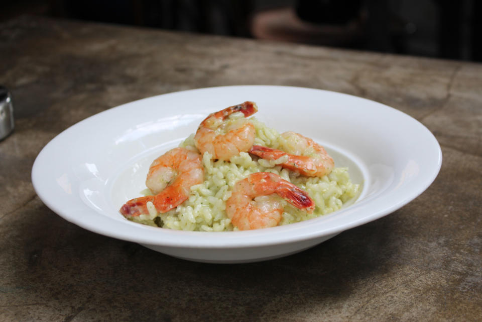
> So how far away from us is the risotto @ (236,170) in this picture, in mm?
Roughly 504 mm.
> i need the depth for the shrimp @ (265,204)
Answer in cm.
The camera is 47.8 cm from the shrimp @ (265,204).
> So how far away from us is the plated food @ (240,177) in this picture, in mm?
It's roughly 500 mm from the lens.
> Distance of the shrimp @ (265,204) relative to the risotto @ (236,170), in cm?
My estimate is 3.7 cm.
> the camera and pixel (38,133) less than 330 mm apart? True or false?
false
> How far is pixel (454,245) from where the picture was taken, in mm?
Its depth is about 514 mm.
